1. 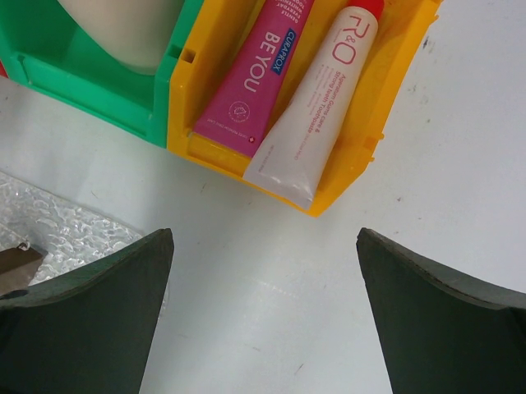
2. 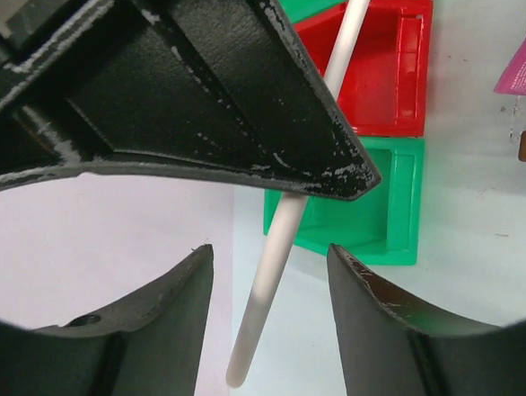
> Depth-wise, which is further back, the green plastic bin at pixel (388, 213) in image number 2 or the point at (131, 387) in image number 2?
the green plastic bin at pixel (388, 213) in image number 2
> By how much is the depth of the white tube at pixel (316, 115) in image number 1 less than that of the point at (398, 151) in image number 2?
11.8 centimetres
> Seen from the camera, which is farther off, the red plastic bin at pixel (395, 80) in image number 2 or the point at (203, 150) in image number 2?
the red plastic bin at pixel (395, 80) in image number 2
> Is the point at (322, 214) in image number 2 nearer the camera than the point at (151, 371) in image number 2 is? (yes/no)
no
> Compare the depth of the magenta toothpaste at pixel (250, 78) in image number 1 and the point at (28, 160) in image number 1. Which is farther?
the point at (28, 160) in image number 1
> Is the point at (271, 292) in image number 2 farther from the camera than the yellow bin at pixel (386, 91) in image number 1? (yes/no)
no
